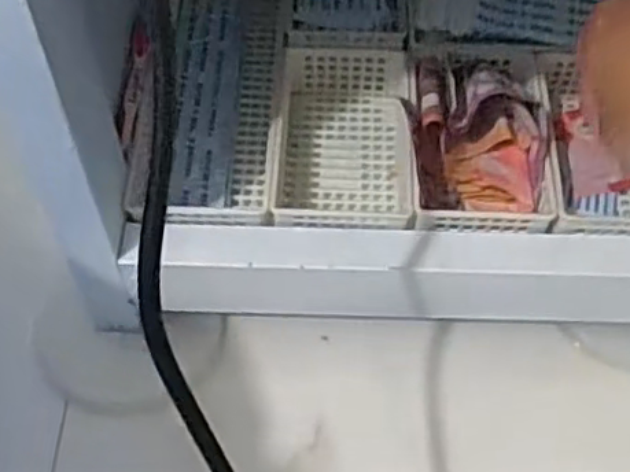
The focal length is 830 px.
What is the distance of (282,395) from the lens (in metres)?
0.478

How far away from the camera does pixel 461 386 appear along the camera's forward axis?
491mm

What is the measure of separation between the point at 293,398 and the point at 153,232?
0.856 feet

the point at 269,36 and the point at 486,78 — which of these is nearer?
the point at 486,78

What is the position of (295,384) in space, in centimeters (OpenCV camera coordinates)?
(-1.1, 8.6, 48.3)

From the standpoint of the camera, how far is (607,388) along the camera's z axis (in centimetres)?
50.1

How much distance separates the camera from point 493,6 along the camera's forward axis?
503 millimetres

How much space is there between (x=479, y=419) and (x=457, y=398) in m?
0.017

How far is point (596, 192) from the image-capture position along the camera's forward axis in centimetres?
47.5

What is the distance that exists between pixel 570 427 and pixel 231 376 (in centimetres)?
20.3

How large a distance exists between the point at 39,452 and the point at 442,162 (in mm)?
275

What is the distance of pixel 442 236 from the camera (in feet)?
1.437

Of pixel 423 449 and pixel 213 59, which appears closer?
pixel 423 449

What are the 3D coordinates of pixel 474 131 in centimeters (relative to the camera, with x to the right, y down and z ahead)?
(9.2, -6.1, 47.8)

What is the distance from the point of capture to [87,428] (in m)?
0.464

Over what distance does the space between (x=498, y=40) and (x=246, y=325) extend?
0.228m

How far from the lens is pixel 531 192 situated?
0.455 m

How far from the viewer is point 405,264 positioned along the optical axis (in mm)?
425

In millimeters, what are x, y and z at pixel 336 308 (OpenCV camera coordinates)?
(12, 40, 461)

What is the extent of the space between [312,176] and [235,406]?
0.140 metres

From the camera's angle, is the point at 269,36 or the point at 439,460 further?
the point at 269,36
